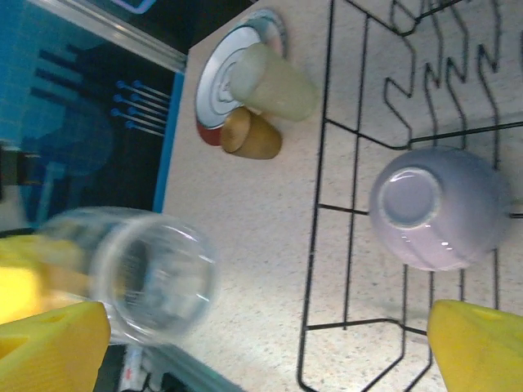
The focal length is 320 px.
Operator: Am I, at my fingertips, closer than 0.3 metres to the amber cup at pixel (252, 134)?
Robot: Nope.
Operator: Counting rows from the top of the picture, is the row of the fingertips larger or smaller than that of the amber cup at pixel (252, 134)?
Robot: Larger.
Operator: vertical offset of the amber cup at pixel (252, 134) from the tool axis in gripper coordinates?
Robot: Down: 0.047 metres.
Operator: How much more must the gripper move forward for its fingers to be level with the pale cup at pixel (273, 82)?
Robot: ~0.360 metres.
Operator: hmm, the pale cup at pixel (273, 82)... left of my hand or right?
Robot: Right.
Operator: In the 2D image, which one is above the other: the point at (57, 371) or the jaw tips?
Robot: The jaw tips.
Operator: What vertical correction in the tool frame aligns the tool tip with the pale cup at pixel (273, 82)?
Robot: Up: 0.027 metres.
